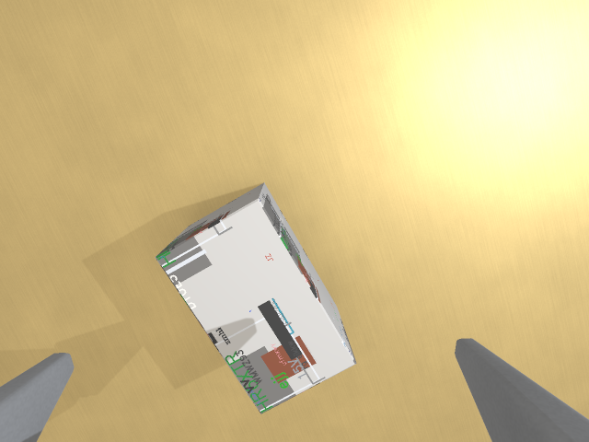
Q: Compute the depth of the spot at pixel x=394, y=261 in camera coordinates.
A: 10 inches
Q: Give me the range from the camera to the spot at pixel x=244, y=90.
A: 9 inches
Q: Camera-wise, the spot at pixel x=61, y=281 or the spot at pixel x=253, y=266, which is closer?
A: the spot at pixel x=253, y=266
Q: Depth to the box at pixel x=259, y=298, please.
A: 7 inches
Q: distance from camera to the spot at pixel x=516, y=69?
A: 9 inches
